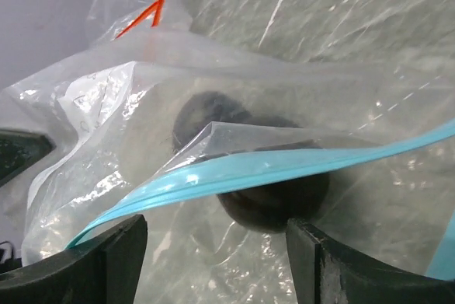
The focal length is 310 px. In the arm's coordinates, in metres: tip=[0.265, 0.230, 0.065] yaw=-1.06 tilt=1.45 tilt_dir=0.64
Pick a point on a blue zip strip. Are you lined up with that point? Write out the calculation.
Blue zip strip: pixel (450, 263)
Where the gripper would land, going straight down: (291, 245)
Gap right in the image ~ 0.076 m
Gap up in the image ~ -0.026 m
Image right, in the arm's axes = (cos(yaw), sin(yaw)) = (cos(-1.06), sin(-1.06)) = (0.489, -0.872)
Image up, in the arm's axes = (-sin(yaw), cos(yaw)) = (0.872, 0.489)
Move = gap right * image right + gap up * image up = 0.076 * (0.489, -0.872) + (-0.026) * (0.872, 0.489) = (0.014, -0.079) m
New position = tip + move = (0.265, 0.230) + (0.014, -0.079) = (0.279, 0.151) m
Distance to move = sqrt(0.014**2 + (-0.079)**2) = 0.080 m
Lined up (within 0.02 m)? 0.080 >= 0.02, so no
